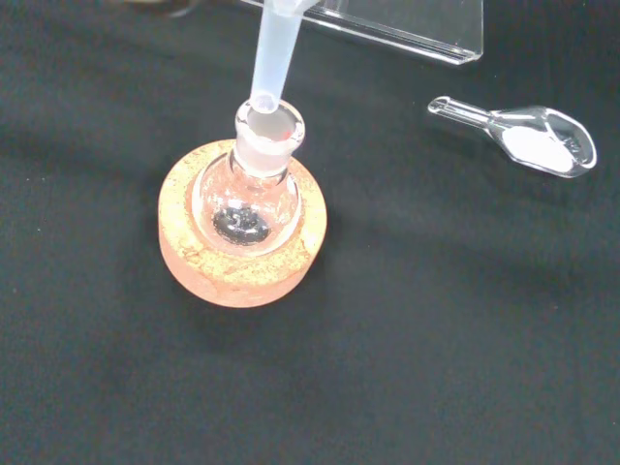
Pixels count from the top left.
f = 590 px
Is pixel (146,444) nearer the camera than pixel (603,379), or is it the reverse?
A: pixel (146,444) B: pixel (603,379)
Answer: A
Could you estimate how far pixel (217,327) is from the camera?
A: 170 millimeters B: 104 millimeters C: 276 millimeters D: 450 millimeters
Answer: C
Compared with pixel (415,192), is pixel (594,98) farther from the camera?
A: No B: Yes
Answer: B
camera to pixel (520,108) distance pls
A: 257 millimeters B: 360 millimeters
Answer: B
What depth does the camera see pixel (432,451) at?
A: 85 millimeters B: 274 millimeters C: 153 millimeters D: 47 millimeters
Answer: B
